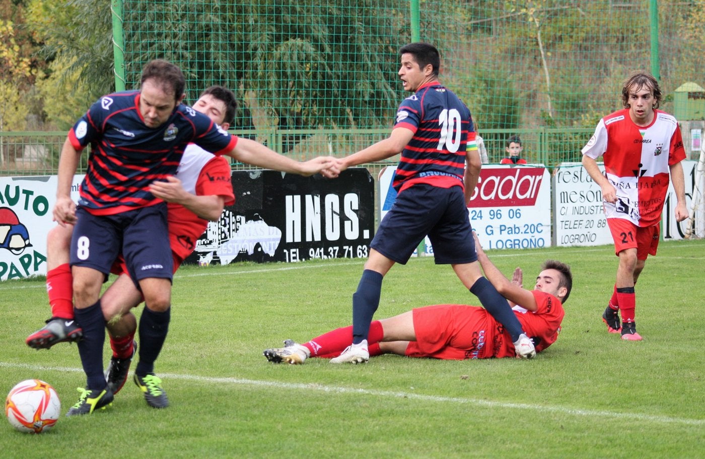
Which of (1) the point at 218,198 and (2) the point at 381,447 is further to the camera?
(1) the point at 218,198

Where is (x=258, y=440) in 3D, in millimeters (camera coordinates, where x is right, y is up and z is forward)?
(-446, -992, 8148)

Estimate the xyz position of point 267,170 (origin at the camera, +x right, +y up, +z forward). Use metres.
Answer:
(-1.27, 0.88, 25.75)

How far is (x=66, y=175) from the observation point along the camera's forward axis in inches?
364

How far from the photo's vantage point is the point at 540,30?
38.5m

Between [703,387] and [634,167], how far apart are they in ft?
15.4

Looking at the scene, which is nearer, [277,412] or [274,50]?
[277,412]

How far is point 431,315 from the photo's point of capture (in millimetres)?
12023

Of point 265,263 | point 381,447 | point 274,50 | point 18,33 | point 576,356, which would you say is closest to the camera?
point 381,447

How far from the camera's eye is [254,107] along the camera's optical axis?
101ft

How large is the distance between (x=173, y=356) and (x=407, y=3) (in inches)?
810

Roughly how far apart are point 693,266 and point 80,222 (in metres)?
16.2

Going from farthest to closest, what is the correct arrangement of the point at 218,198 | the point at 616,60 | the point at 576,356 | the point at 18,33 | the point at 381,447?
1. the point at 18,33
2. the point at 616,60
3. the point at 576,356
4. the point at 218,198
5. the point at 381,447

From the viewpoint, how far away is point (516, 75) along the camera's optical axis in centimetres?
3662

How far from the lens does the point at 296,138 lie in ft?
94.8

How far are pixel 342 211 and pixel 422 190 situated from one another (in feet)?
48.7

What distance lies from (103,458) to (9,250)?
50.8 ft

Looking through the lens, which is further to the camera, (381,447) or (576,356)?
(576,356)

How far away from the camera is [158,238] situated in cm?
935

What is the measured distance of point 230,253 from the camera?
84.3ft

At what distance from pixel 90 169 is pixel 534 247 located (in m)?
20.9

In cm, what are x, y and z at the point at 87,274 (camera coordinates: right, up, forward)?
(-139, -24, 905)

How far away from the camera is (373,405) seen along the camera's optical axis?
9.47 metres
